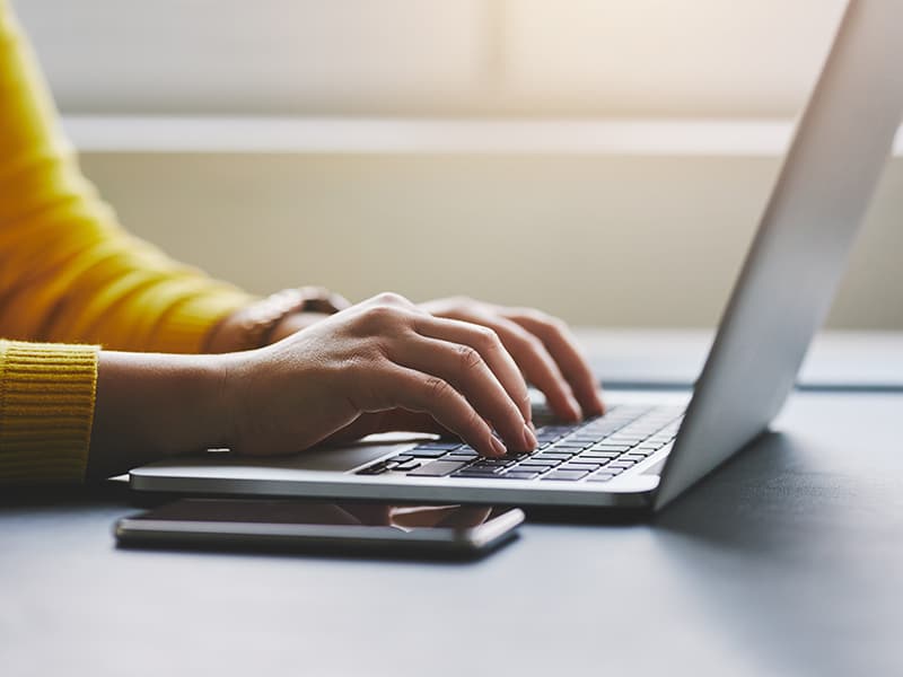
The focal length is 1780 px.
What is the real-world size of the smartphone at its longest in inches? Tell me briefly.
=> close to 5.2 inches
How far do you reckon the keyboard key located at 437,468 is from the laptop keyboard located at 552,451 in inches? Tell me briefly.
=> Best guess: 2.4 inches.
Determine whether the smartphone or the laptop keyboard is closer to the camera. Answer in a sentence.
=> The smartphone is the nearer one.
